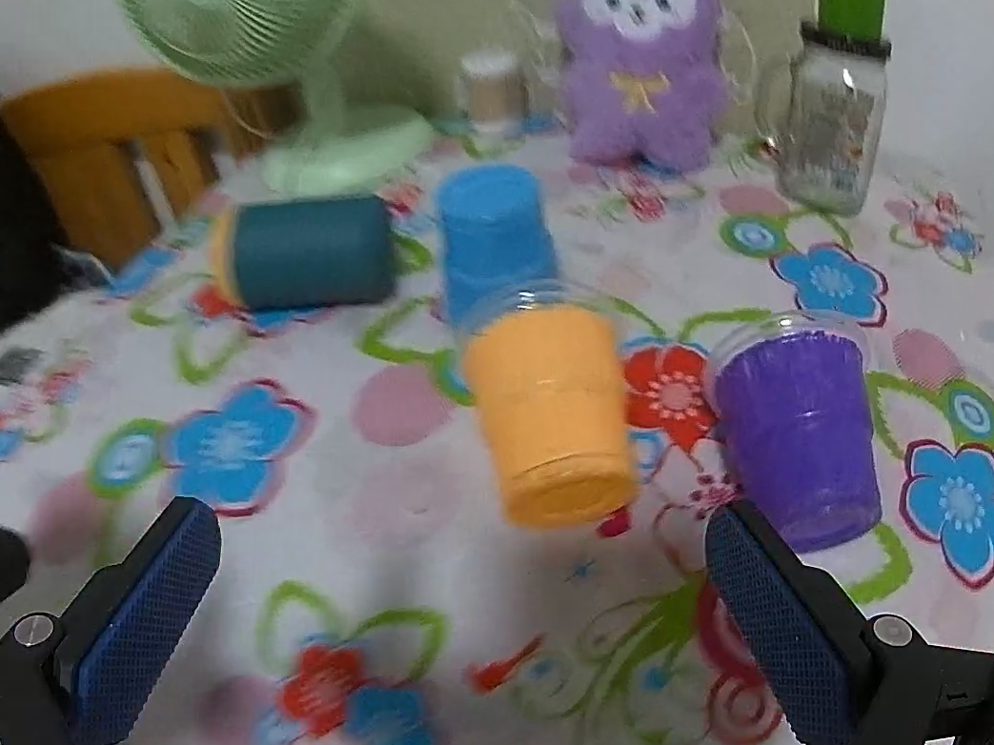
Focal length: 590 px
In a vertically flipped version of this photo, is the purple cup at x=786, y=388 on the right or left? right
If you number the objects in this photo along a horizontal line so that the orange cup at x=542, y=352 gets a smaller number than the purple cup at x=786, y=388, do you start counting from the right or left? left
